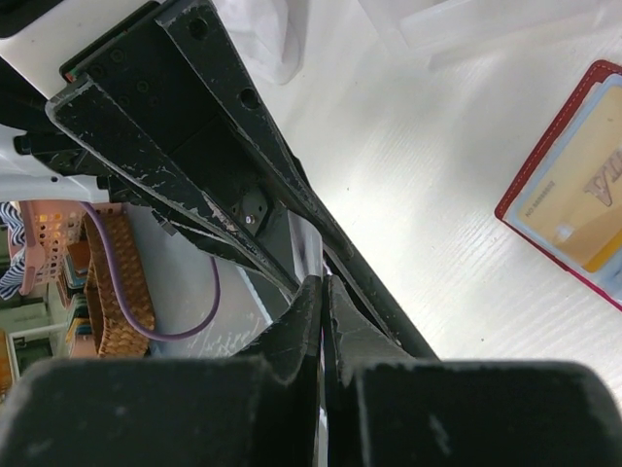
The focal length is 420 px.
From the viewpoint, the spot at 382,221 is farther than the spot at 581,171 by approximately thirteen centimetres.
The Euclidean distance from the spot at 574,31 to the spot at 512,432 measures twenty-seven centimetres.
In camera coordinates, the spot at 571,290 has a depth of twenty-four centimetres.
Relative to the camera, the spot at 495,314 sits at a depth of twenty-eight centimetres.
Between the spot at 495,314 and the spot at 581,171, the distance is eleven centimetres.
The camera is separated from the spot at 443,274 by thirty-one centimetres.
